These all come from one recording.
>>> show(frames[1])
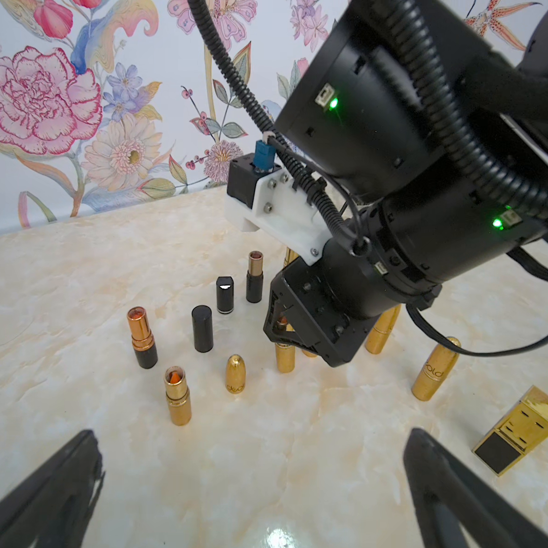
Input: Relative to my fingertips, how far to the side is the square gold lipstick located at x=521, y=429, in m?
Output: right: 0.197
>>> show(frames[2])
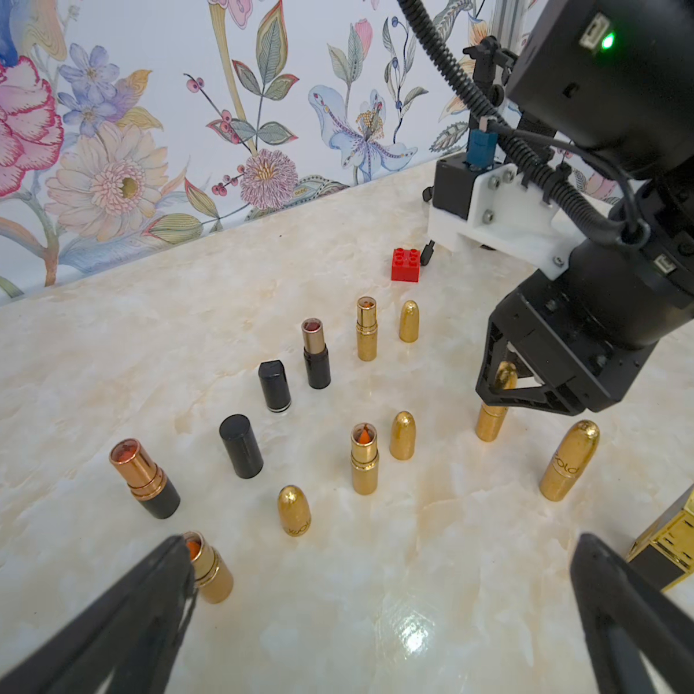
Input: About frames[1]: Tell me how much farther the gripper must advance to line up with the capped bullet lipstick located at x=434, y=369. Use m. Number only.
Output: 0.147
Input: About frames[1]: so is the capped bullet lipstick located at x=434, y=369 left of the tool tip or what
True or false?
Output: False
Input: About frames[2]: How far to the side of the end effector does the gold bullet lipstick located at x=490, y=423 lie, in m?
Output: right: 0.082
